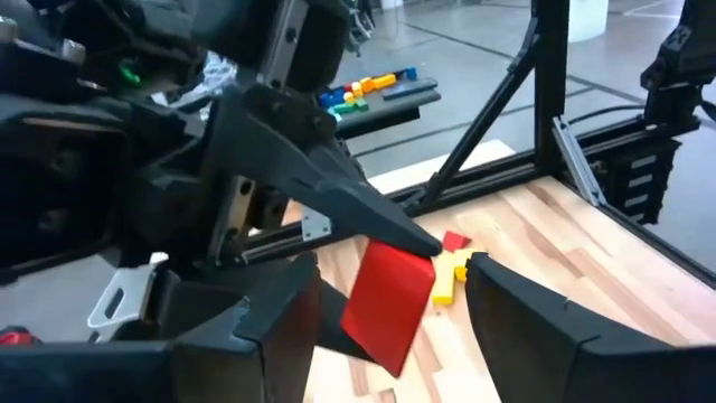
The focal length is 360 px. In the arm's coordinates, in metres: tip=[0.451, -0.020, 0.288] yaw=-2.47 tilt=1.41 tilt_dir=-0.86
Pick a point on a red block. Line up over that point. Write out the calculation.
Red block: pixel (388, 298)
Going straight down, the gripper lands at: (394, 268)
Error right in the picture ≈ -0.003 m
Error up in the picture ≈ -0.010 m
Picture right, in the arm's axes = (cos(yaw), sin(yaw)) = (cos(-2.47), sin(-2.47)) = (-0.783, -0.622)
Picture up, in the arm's axes = (-sin(yaw), cos(yaw)) = (0.622, -0.783)
Move = error right × picture right + error up × picture up = -0.003 × (-0.783, -0.622) + (-0.010) × (0.622, -0.783) = (-0.004, 0.010) m
Goal = tip + move = (0.451, -0.020) + (-0.004, 0.010) = (0.447, -0.010) m
Length of the move = √((-0.004)² + 0.010²) = 0.011 m
Lined up before moving (within 0.02 m)? 0.011 < 0.02, so yes
